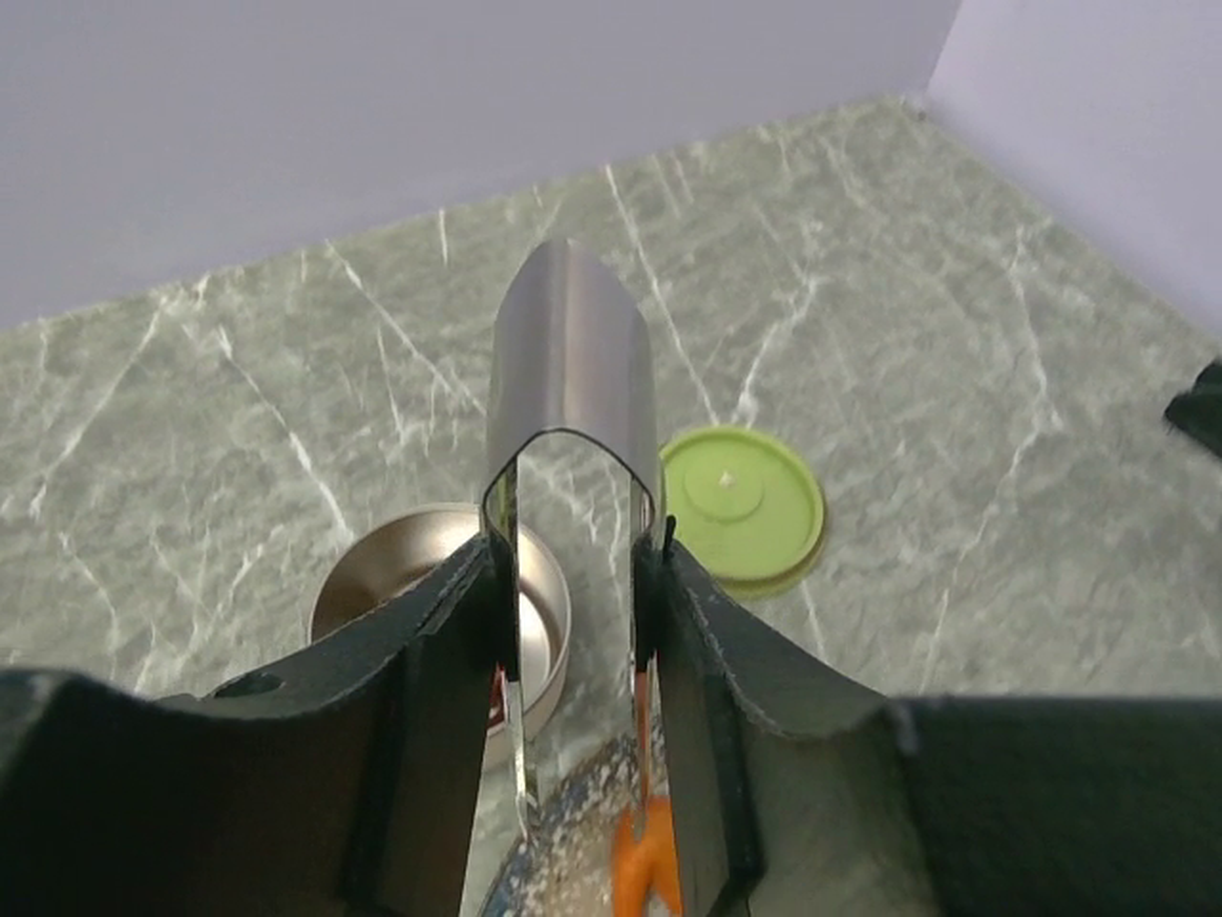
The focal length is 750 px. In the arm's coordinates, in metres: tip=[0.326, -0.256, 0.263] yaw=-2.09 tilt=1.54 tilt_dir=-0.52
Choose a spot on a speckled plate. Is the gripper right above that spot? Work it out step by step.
Speckled plate: at (558, 874)
Where the gripper would land: (551, 815)
Offset right in the picture ≈ 0.004 m
Offset up in the picture ≈ -0.022 m
Picture right, in the arm's axes = (cos(yaw), sin(yaw)) = (cos(-2.09), sin(-2.09)) = (-0.496, -0.868)
Picture up, in the arm's axes = (-sin(yaw), cos(yaw)) = (0.868, -0.496)
Move = offset right · picture right + offset up · picture up = 0.004 · (-0.496, -0.868) + (-0.022) · (0.868, -0.496) = (-0.021, 0.007) m
Goal = tip + move = (0.326, -0.256) + (-0.021, 0.007) = (0.305, -0.249) m
Distance to move = √((-0.021)² + 0.007²) = 0.022 m
Lined up (within 0.02 m)? 0.022 ≥ 0.02, so no
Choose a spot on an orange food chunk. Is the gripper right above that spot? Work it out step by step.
Orange food chunk: at (646, 864)
Where the gripper would land: (551, 815)
Offset right in the picture ≈ 0.041 m
Offset up in the picture ≈ -0.019 m
Picture right, in the arm's axes = (cos(yaw), sin(yaw)) = (cos(-2.09), sin(-2.09)) = (-0.496, -0.868)
Picture up, in the arm's axes = (-sin(yaw), cos(yaw)) = (0.868, -0.496)
Move = offset right · picture right + offset up · picture up = 0.041 · (-0.496, -0.868) + (-0.019) · (0.868, -0.496) = (-0.037, -0.026) m
Goal = tip + move = (0.326, -0.256) + (-0.037, -0.026) = (0.289, -0.282) m
Distance to move = √((-0.037)² + (-0.026)²) = 0.045 m
Lined up (within 0.02 m)? 0.045 ≥ 0.02, so no
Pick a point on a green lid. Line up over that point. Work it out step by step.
Green lid: at (745, 501)
Where the gripper would land: (551, 815)
Offset right in the picture ≈ 0.103 m
Offset up in the picture ≈ 0.174 m
Picture right, in the arm's axes = (cos(yaw), sin(yaw)) = (cos(-2.09), sin(-2.09)) = (-0.496, -0.868)
Picture up, in the arm's axes = (-sin(yaw), cos(yaw)) = (0.868, -0.496)
Move = offset right · picture right + offset up · picture up = 0.103 · (-0.496, -0.868) + 0.174 · (0.868, -0.496) = (0.100, -0.176) m
Goal = tip + move = (0.326, -0.256) + (0.100, -0.176) = (0.426, -0.432) m
Distance to move = √(0.100² + (-0.176)²) = 0.202 m
Lined up to begin with (within 0.02 m)? 0.202 ≥ 0.02, so no
